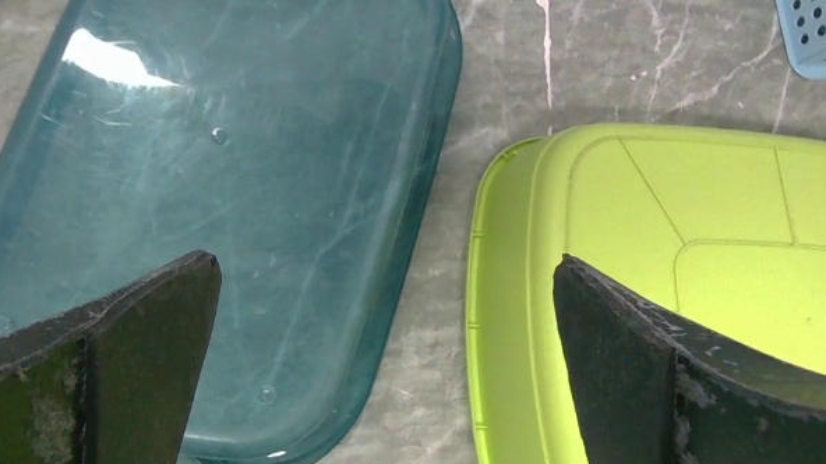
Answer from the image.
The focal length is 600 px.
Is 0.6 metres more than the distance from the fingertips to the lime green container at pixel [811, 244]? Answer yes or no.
Yes.

